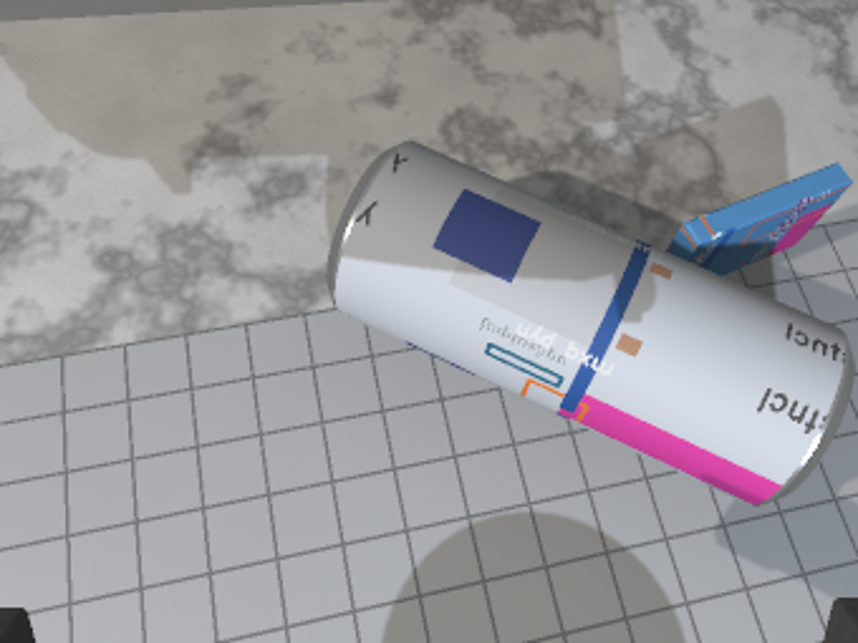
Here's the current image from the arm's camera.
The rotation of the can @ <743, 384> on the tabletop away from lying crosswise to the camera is 26°.
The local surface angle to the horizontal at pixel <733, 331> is 1°.
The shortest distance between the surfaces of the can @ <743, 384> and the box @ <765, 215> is 0.5 centimetres.
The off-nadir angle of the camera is 25°.
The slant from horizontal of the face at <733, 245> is 90°.
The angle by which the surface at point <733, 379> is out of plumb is 67°.
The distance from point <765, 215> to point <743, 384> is 6.2 centimetres.
